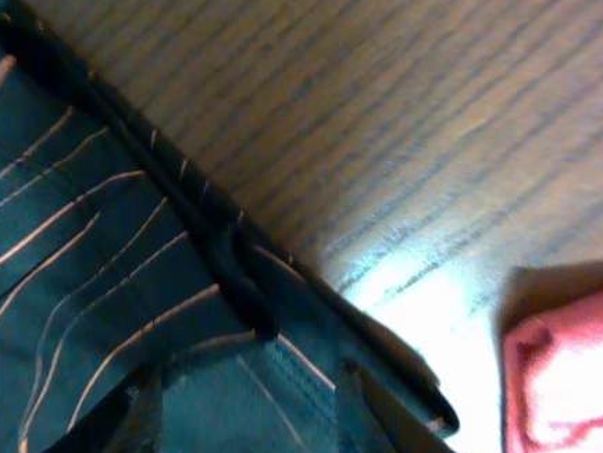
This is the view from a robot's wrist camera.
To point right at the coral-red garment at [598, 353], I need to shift 7.4 centimeters right and 0.9 centimeters up.
